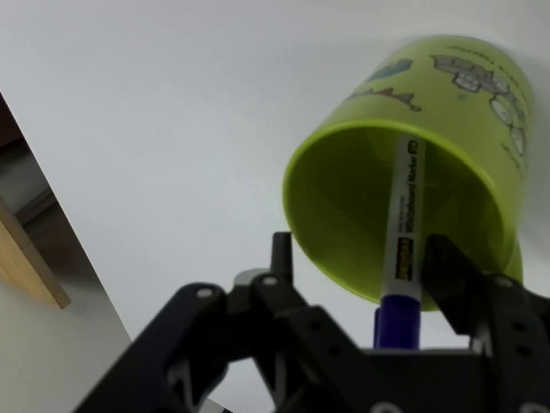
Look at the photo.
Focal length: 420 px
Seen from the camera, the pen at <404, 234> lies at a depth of 16.7 cm.
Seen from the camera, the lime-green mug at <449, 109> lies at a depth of 13.7 cm.
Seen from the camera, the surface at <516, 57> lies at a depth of 18.5 cm.
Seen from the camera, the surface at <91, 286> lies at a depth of 121.5 cm.
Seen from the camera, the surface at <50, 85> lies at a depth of 41.3 cm.
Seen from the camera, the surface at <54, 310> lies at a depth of 116.5 cm.
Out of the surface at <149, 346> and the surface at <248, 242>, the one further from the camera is the surface at <248, 242>.
